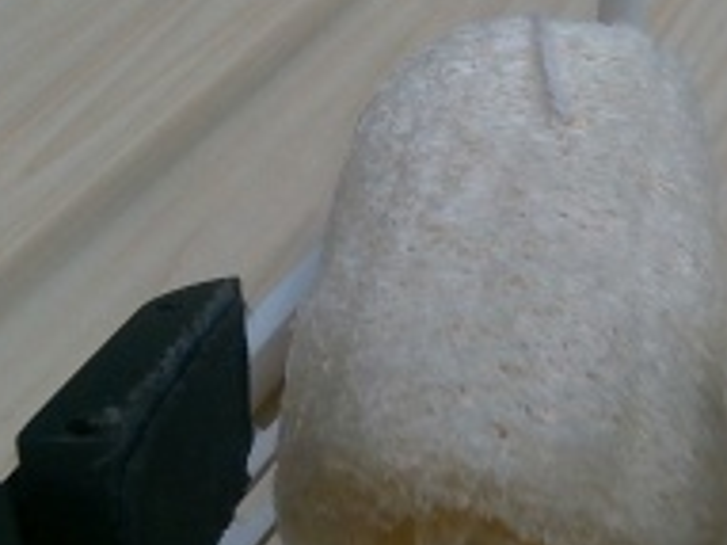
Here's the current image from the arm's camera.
Depth to the point at (x=660, y=485), please. [centimetres] No need to be exact.
Answer:
Roughly 9 cm.
Am I right that the point at (x=226, y=253) is closer to the camera than the point at (x=39, y=440), or not?
Answer:
No.
Length of the straight line joining the point at (x=538, y=337) and the point at (x=420, y=32)? [centimetres] No need to be exact.
Answer:
Roughly 14 cm.
In three-dimensional space, how far apart are the point at (x=39, y=440) and the point at (x=226, y=253)? [centimetres] No need to be exact.
Answer:
Roughly 12 cm.
